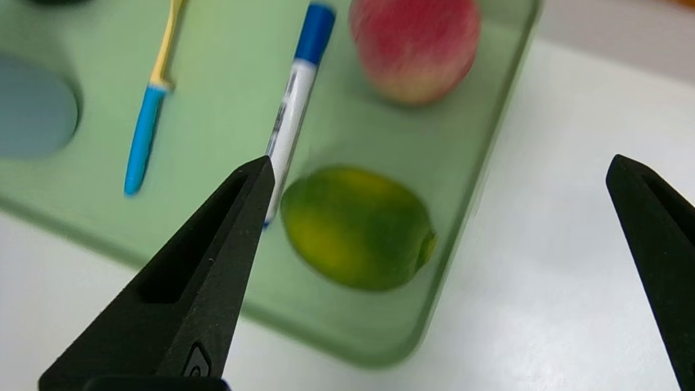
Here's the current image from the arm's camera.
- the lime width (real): 85 mm.
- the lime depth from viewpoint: 215 mm.
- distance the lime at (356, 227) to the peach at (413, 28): 99 mm.
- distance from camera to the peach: 210 mm.
